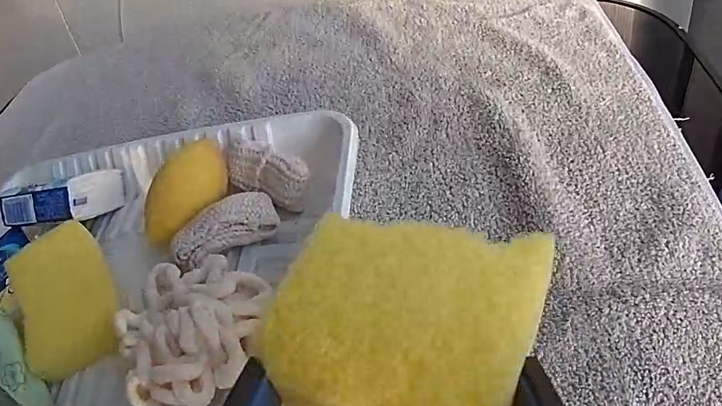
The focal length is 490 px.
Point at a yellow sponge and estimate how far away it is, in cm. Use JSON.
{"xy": [396, 336], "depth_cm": 10.8}
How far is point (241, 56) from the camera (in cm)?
39.2
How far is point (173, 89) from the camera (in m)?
0.376
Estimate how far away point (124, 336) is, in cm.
17.8
